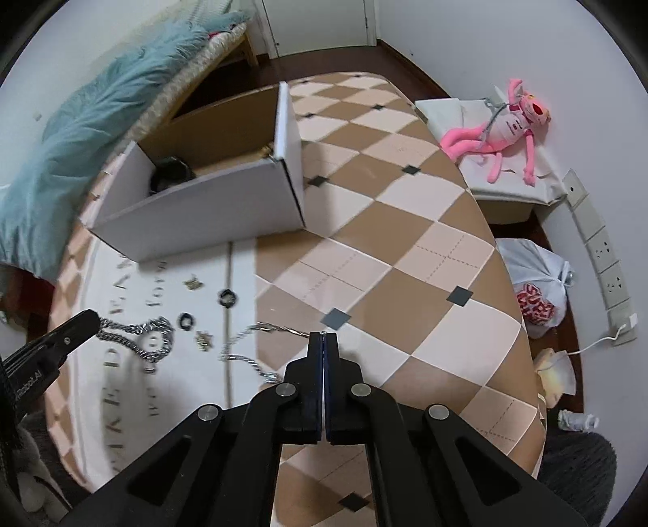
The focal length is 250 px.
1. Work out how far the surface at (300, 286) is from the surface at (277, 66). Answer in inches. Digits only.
79.2
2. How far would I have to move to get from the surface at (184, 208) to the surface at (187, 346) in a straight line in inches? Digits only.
3.9
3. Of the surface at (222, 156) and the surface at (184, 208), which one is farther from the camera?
surface at (222, 156)
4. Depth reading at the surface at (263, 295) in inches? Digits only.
6.6
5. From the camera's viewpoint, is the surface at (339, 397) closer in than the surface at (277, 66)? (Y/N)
Y
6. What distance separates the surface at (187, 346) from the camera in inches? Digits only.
6.3
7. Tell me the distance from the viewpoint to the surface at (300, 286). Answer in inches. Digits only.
6.6
